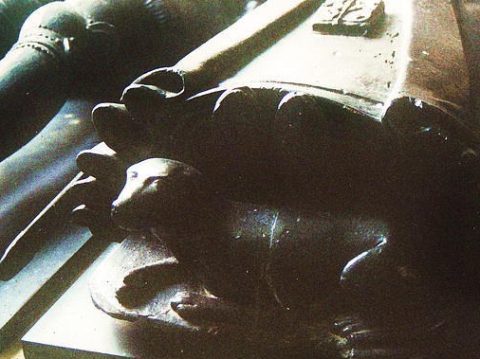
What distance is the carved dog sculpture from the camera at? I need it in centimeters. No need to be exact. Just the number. 111
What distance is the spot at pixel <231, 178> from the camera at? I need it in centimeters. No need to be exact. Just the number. 114
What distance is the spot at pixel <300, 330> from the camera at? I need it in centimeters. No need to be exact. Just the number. 113
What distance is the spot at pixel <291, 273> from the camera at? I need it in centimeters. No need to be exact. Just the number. 110
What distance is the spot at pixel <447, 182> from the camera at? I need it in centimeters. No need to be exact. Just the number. 103
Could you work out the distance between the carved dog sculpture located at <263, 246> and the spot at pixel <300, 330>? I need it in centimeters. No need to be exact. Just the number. 11
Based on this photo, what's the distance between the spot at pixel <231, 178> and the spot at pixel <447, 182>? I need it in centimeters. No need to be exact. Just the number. 27
